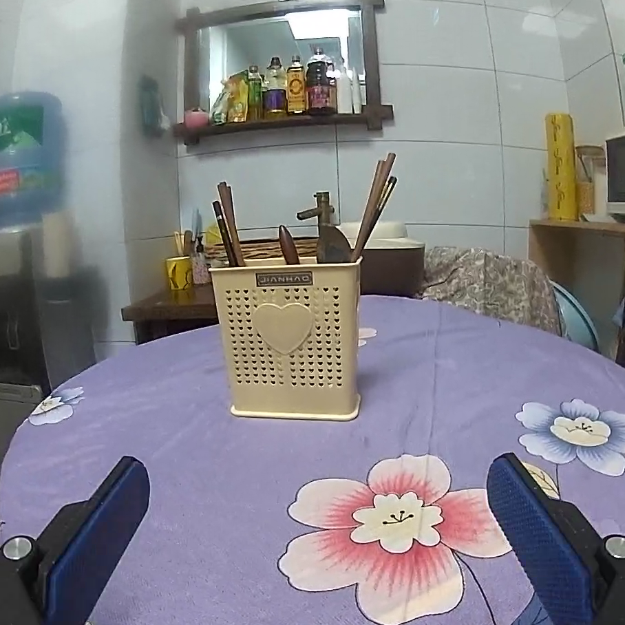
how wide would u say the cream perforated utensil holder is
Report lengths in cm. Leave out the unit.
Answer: 13.1
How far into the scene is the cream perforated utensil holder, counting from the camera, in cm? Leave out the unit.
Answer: 39.1
